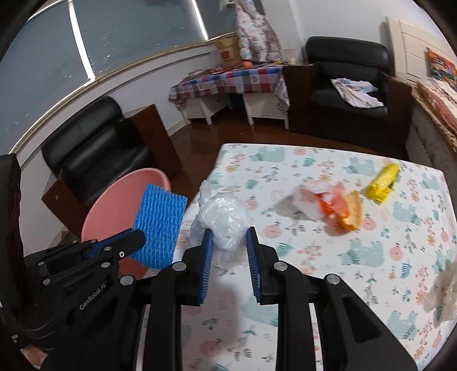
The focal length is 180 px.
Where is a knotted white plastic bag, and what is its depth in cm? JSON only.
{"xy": [222, 213], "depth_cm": 12.3}
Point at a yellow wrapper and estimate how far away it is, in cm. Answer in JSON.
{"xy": [380, 188], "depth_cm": 19.0}
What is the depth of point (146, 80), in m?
1.434
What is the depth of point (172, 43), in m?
1.442
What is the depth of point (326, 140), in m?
1.115
